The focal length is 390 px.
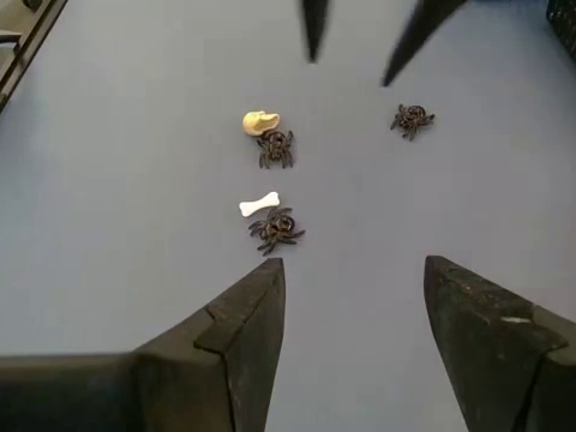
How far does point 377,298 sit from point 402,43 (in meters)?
0.133

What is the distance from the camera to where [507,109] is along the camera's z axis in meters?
0.261

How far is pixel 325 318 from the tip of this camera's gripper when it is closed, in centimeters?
11.6

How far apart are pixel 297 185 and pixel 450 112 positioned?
0.121m

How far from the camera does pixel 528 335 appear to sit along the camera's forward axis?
0.201 feet

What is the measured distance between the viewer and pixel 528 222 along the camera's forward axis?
226 mm

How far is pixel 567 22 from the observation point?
261 millimetres

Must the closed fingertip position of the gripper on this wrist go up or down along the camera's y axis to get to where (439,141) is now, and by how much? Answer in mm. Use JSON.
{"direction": "up", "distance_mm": 69}

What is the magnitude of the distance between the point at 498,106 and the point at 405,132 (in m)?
0.071

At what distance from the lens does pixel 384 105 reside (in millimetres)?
274

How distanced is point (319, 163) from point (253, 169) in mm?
44

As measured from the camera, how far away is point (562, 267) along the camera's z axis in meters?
0.213

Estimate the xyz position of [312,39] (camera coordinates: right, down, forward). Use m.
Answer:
(0.012, -0.087, 0.190)

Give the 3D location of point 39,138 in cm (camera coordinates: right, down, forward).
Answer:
(-17.9, -5.6, 29.4)

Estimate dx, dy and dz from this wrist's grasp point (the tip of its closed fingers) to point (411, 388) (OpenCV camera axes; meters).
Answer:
(0.045, 0.071, 0.089)

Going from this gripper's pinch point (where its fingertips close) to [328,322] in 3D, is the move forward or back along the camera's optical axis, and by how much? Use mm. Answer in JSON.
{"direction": "forward", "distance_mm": 108}

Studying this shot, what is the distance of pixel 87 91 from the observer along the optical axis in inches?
12.17

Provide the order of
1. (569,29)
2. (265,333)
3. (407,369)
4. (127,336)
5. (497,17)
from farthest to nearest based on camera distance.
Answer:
1. (497,17)
2. (569,29)
3. (127,336)
4. (407,369)
5. (265,333)

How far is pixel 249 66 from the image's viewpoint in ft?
0.993

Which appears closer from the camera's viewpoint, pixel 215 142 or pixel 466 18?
pixel 215 142

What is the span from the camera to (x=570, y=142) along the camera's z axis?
0.804 ft

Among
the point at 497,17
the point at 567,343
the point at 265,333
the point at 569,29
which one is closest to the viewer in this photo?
the point at 567,343

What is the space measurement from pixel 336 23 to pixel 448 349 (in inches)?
11.48

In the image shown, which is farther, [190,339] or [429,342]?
[429,342]

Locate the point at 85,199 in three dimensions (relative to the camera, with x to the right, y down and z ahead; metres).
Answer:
(-0.133, -0.011, 0.268)

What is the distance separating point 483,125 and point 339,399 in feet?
0.653

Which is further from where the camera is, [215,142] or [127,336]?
[215,142]
